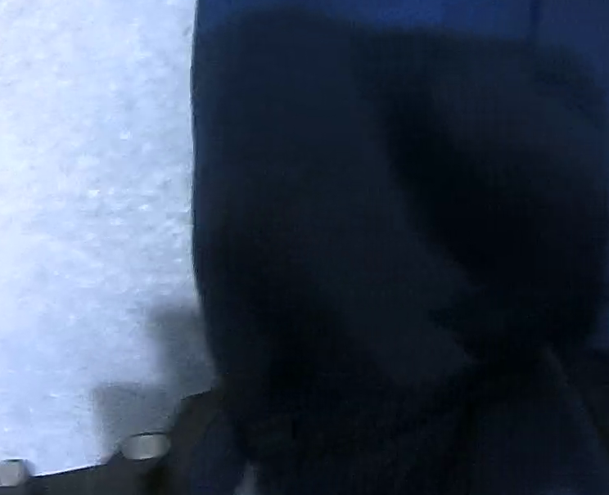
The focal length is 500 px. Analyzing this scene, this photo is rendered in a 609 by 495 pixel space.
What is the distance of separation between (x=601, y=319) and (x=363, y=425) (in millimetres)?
65

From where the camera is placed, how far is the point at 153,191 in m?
0.119

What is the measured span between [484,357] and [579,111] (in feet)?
0.216

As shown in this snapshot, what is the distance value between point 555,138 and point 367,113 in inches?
1.79

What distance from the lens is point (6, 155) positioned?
117 millimetres

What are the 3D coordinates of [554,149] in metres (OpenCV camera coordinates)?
(0.058, -0.023, 0.107)

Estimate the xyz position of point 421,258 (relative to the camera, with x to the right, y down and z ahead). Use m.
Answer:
(0.026, 0.002, 0.110)

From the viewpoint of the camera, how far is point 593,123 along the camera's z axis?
11.0 centimetres

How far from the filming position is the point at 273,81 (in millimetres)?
112

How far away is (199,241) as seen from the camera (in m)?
0.116

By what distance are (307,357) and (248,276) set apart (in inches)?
0.87

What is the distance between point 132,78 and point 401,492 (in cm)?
12.0

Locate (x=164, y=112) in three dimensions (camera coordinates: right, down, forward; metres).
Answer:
(-0.036, -0.032, 0.120)

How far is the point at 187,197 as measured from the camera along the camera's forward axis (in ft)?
0.391

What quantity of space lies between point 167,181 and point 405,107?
0.193ft

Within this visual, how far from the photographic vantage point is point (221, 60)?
0.113 metres

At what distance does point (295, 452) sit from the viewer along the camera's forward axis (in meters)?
0.110

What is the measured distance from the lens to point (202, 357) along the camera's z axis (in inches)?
4.71
